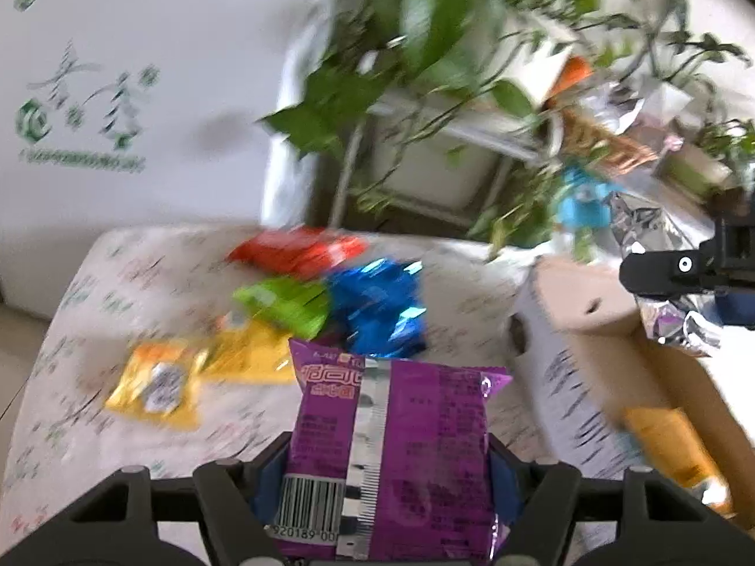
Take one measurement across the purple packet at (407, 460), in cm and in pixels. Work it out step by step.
True size ≈ 5.9 cm
Endpoints: (290, 447), (488, 470)
Size in pixels = sqrt((488 - 290)^2 + (470 - 447)^2) = 199 px
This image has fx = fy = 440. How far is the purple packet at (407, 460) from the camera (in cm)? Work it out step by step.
Depth = focal length * true size / size in pixels = 440 * 5.9 / 199 = 13.0 cm
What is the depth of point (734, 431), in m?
0.31
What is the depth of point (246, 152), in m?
0.39
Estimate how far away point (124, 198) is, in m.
0.42
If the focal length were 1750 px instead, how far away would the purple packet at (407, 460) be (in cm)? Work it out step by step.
Depth = focal length * true size / size in pixels = 1750 * 5.9 / 199 = 51.9 cm
